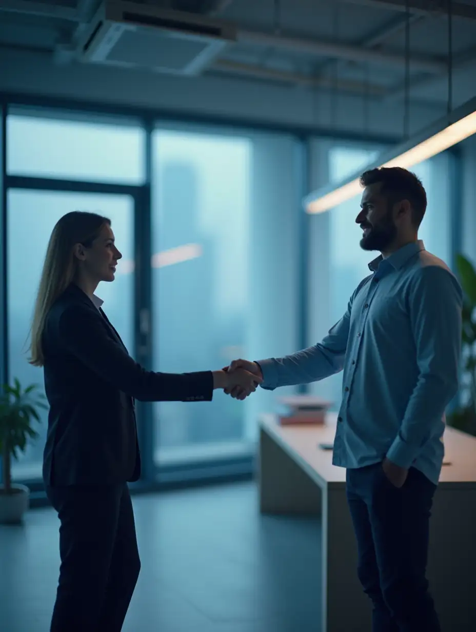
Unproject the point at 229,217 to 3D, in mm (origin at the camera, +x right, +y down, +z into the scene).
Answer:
(-71, -781, 5363)

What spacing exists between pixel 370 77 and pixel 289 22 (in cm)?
118

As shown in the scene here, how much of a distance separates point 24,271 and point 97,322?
2931 millimetres

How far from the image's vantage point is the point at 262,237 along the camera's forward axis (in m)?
5.43

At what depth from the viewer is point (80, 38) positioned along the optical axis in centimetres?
404

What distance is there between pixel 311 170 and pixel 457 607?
3.84 m

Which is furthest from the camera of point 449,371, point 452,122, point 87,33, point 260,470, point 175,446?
point 175,446

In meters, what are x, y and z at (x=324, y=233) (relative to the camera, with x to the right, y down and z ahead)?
(0.72, -0.69, 5.62)

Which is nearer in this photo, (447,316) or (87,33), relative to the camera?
(447,316)

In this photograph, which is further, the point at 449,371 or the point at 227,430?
the point at 227,430

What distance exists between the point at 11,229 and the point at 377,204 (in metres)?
3.20

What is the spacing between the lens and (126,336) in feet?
16.2

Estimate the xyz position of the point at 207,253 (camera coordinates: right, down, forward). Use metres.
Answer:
(-0.23, -0.49, 5.28)

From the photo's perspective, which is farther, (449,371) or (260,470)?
(260,470)

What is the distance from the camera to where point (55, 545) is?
3756 mm

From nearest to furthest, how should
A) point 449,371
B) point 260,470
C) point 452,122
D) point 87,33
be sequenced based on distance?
point 449,371 → point 452,122 → point 87,33 → point 260,470

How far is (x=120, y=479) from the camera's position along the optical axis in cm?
192

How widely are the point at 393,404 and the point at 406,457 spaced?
0.54 ft

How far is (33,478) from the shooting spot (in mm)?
4664

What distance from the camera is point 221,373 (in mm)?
2174

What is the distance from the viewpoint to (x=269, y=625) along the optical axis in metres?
2.76

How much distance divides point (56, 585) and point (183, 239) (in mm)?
2758

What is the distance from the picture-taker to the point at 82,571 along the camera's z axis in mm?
1842
